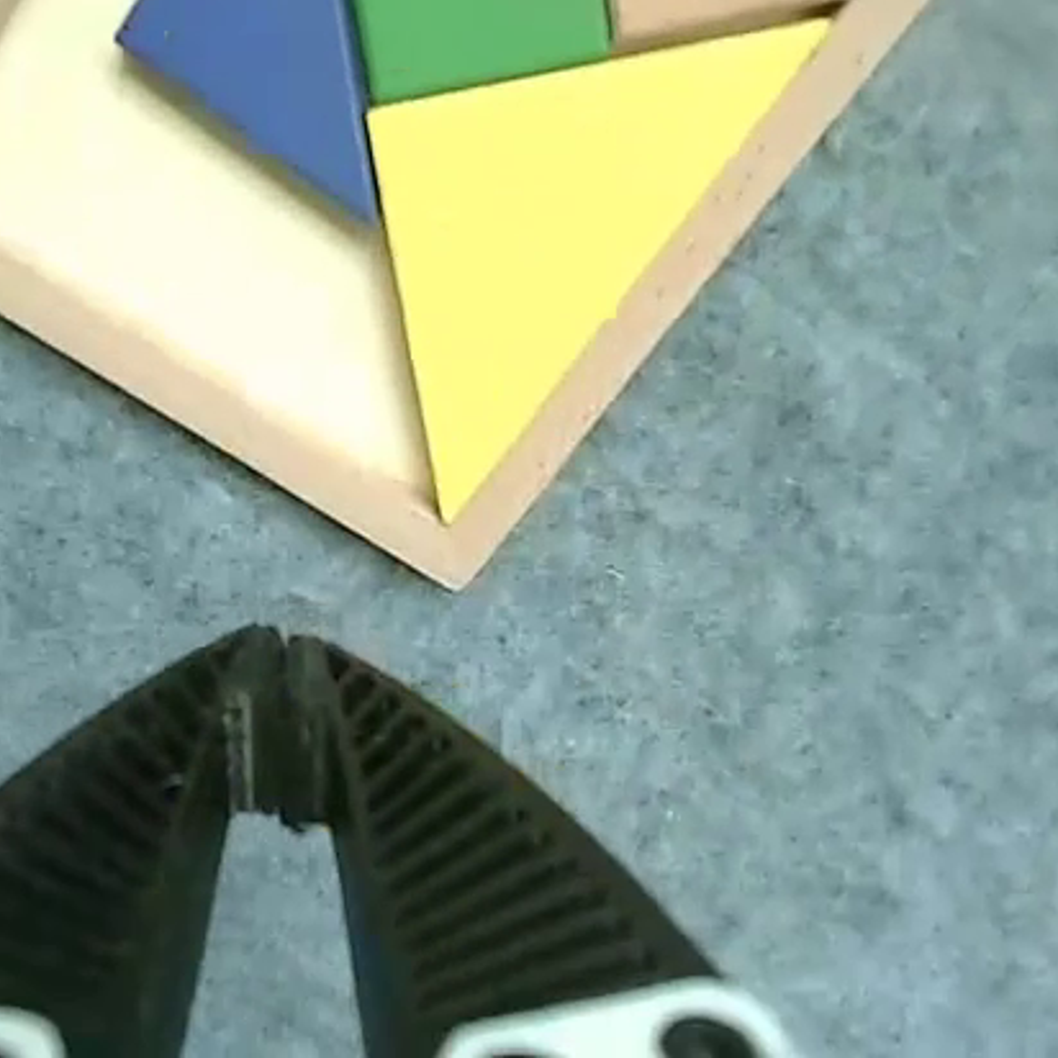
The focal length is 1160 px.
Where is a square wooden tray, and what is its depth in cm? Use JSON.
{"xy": [16, 160], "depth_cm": 18.0}
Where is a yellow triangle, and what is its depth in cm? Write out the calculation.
Pixel: (530, 191)
Edges: (414, 100), (641, 274)
Size in pixels = √((641 - 414)² + (274 - 100)²) = 286 px
Physical size ≈ 4.3 cm
Depth = focal length · physical size / size in pixels = 1160 · 4.3 / 286 = 17.4 cm
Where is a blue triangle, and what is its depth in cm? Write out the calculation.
Pixel: (240, 19)
Edges: (139, 58), (350, 16)
Size in pixels = √((350 - 139)² + (58 - 16)²) = 215 px
Physical size ≈ 3.2 cm
Depth = focal length · physical size / size in pixels = 1160 · 3.2 / 215 = 17.3 cm
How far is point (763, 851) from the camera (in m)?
0.22
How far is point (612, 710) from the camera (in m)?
0.21
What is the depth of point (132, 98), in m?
0.18
